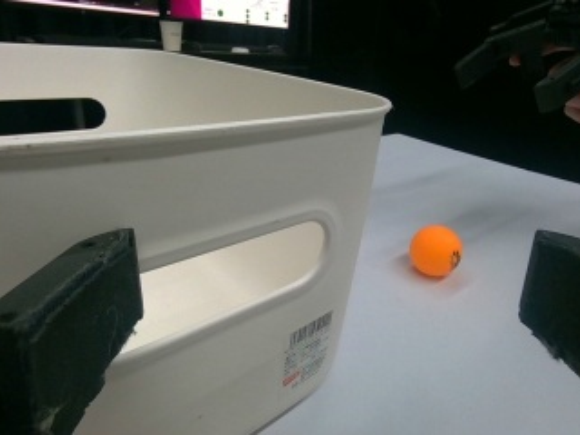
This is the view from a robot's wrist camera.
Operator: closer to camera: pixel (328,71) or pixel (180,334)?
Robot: pixel (180,334)
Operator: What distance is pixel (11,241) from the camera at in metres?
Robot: 0.084
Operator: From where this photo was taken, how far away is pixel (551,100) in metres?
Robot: 0.275
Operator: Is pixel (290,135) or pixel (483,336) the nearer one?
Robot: pixel (290,135)
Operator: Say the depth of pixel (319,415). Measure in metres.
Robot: 0.197
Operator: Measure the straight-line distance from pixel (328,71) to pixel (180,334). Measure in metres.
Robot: 1.411
